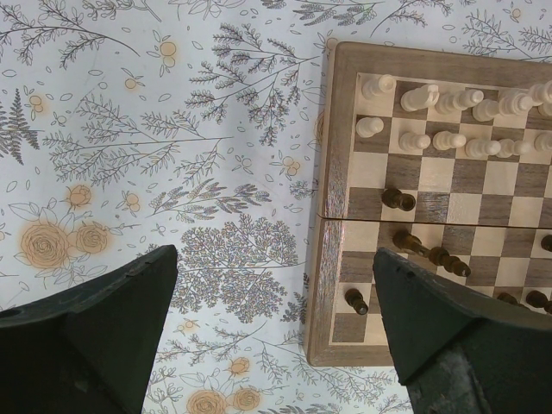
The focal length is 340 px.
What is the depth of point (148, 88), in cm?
28.1
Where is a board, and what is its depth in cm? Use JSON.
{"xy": [481, 209], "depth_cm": 30.2}
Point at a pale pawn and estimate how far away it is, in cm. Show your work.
Pixel: (420, 98)
Edges: (417, 88), (423, 108)
Size in pixels = sqrt((423 - 417)**2 + (108 - 88)**2) = 21 px
True size ~ 1.6 cm
Depth = focal length * true size / size in pixels = 340 * 1.6 / 21 = 25.9 cm
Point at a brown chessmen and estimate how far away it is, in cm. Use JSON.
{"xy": [354, 297], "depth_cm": 29.6}
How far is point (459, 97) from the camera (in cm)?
25.3
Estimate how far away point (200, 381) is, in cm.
33.6
